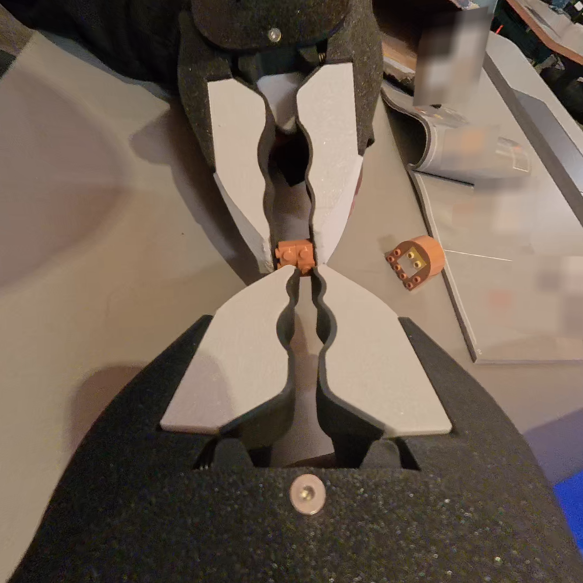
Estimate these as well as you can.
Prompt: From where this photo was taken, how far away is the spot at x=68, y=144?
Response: Maybe 19.2 cm.

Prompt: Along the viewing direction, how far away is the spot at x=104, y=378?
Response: The camera is 13.9 cm from the spot at x=104, y=378.

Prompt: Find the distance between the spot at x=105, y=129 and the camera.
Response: The spot at x=105, y=129 sits about 20.6 cm away.

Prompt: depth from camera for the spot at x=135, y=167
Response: 19.9 cm or so.

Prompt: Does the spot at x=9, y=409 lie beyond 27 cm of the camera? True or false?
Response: false

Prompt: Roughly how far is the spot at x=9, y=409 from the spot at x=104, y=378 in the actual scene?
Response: ~3.3 cm

